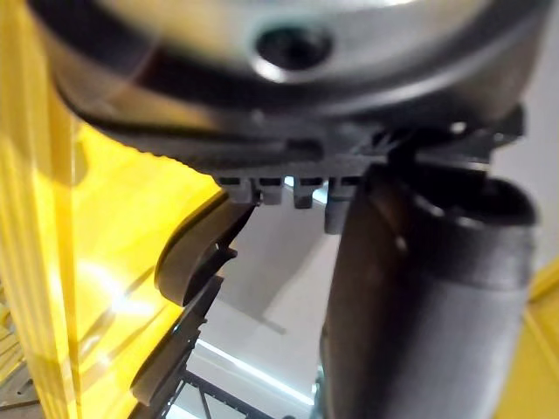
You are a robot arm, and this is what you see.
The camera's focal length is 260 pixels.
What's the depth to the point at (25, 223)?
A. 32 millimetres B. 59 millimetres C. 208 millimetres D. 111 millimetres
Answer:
D. 111 millimetres
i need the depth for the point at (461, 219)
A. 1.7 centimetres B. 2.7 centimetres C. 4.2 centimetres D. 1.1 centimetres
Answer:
C. 4.2 centimetres
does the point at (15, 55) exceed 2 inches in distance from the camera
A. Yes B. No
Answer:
A. Yes
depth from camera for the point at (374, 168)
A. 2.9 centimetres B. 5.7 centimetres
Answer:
B. 5.7 centimetres
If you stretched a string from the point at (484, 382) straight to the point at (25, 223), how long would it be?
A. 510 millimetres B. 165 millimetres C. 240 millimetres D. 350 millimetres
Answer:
B. 165 millimetres
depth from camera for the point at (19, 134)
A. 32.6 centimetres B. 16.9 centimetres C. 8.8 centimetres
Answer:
C. 8.8 centimetres
